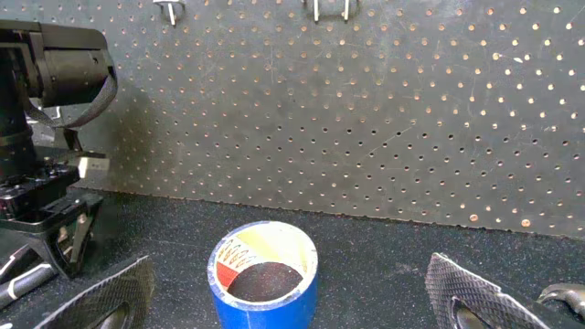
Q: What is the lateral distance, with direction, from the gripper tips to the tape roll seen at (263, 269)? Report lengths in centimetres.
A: left 3.0 cm
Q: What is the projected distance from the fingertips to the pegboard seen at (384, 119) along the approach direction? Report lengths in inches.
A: 9.0 in
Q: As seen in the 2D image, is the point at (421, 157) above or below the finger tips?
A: above
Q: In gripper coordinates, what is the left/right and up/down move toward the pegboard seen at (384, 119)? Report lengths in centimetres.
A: right 9.3 cm, then down 3.0 cm
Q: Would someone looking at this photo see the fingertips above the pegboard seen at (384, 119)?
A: no
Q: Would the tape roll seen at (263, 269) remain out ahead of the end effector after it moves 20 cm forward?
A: no
